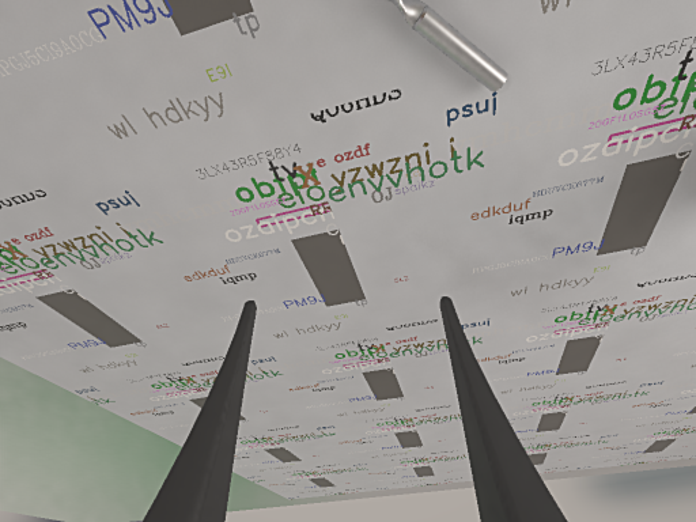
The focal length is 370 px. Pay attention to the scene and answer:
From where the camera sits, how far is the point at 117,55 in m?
0.163

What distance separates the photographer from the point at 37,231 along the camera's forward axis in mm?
235

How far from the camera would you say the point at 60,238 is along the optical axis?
0.788 ft

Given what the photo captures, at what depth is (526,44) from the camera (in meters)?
0.166

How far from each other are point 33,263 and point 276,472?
58.4 centimetres

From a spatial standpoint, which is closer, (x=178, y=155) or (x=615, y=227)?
(x=178, y=155)

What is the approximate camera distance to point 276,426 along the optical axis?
0.507 metres

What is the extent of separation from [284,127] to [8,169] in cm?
15.3

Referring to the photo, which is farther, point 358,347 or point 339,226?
point 358,347

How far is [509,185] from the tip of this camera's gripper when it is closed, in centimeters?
14.6

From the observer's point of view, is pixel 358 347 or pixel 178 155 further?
pixel 358 347

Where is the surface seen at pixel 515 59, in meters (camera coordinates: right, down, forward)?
(0.077, -0.093, 0.170)

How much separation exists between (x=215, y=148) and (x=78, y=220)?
108mm

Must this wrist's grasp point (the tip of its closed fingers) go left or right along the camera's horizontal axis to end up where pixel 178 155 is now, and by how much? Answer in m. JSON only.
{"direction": "left", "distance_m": 0.091}

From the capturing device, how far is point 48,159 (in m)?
0.198

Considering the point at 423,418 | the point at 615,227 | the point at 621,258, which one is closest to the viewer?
the point at 615,227

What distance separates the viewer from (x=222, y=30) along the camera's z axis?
0.516 ft

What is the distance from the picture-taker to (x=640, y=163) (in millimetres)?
215

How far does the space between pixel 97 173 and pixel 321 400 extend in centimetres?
34.3

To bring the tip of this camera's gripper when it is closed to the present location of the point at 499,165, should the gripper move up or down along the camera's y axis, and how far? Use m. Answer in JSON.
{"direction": "up", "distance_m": 0.069}

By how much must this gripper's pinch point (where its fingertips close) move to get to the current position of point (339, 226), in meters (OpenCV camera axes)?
(-0.006, -0.037, 0.111)

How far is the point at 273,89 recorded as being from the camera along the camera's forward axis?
0.577 ft

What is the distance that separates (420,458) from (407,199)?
1.912 ft

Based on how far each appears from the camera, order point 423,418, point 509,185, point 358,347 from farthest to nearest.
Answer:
point 423,418 → point 358,347 → point 509,185

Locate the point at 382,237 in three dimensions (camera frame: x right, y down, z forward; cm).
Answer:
(2.3, -1.6, 25.0)

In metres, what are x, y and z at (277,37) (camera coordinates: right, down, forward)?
(-0.030, -0.096, 0.160)

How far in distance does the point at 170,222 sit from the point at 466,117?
185mm
